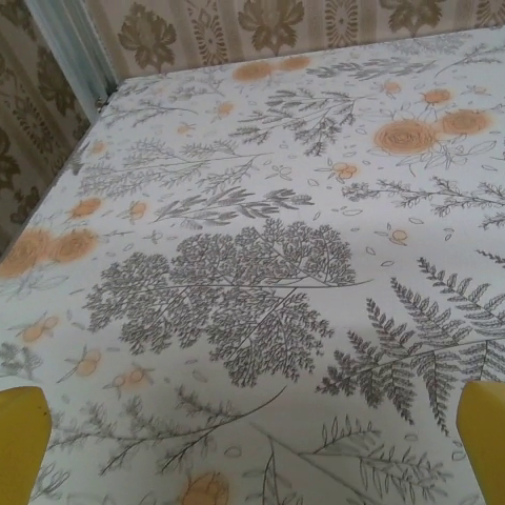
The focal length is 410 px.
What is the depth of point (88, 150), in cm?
36.5
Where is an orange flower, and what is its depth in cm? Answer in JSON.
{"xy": [26, 253], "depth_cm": 28.8}
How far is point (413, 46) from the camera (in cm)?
36.6
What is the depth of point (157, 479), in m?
0.170
